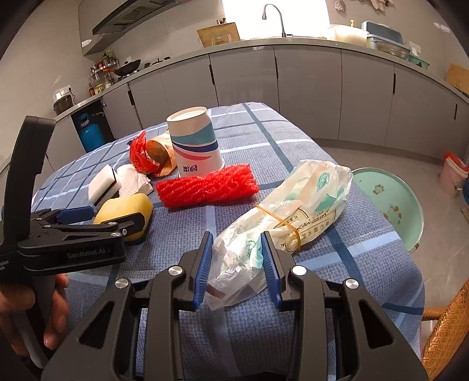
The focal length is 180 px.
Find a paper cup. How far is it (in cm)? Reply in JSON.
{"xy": [189, 126], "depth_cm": 18.9}
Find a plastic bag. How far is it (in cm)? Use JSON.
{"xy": [311, 197], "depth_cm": 13.5}
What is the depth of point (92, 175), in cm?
32.5
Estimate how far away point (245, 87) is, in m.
1.047
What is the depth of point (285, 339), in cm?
8.5
